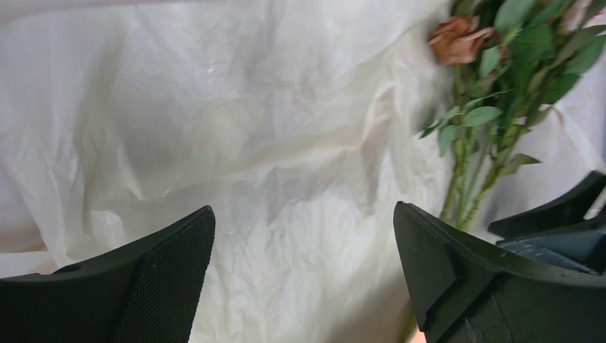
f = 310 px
Depth estimate for the spot at (x=281, y=28), please. Answer in a sentence.
In camera coordinates, the spot at (x=281, y=28) has a depth of 8.1 in.
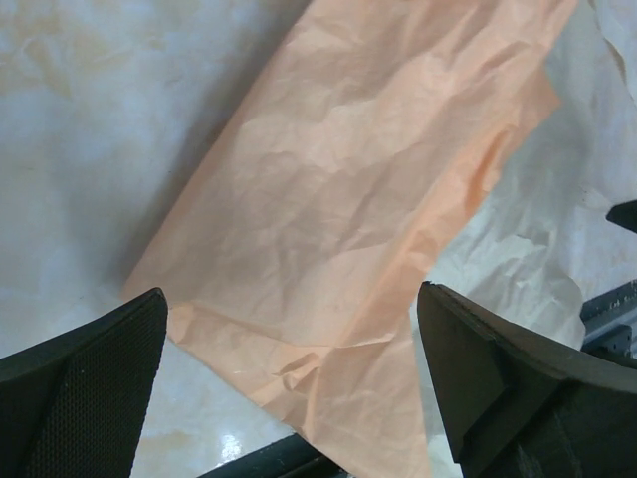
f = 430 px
Depth estimate for the spot at (x=76, y=85), please. Answer in a sentence.
In camera coordinates, the spot at (x=76, y=85) has a depth of 6.5 in.
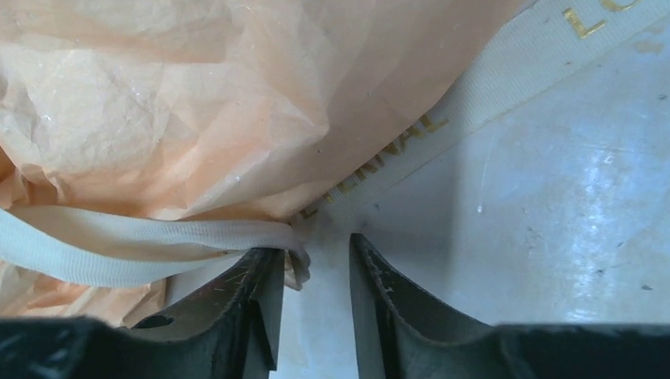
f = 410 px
Depth estimate for the spot at (x=138, y=190), please. Answer in a sentence.
In camera coordinates, the spot at (x=138, y=190) has a depth of 5.0 in.
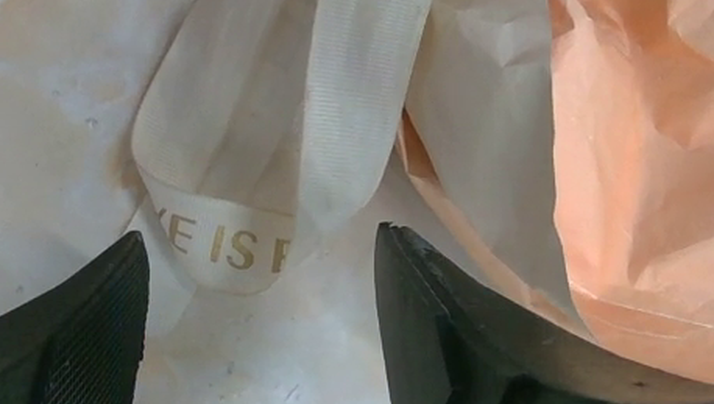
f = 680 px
Depth estimate for the spot at (x=647, y=33), please. Answer in a sentence.
In camera coordinates, the spot at (x=647, y=33) has a depth of 7.0 in.
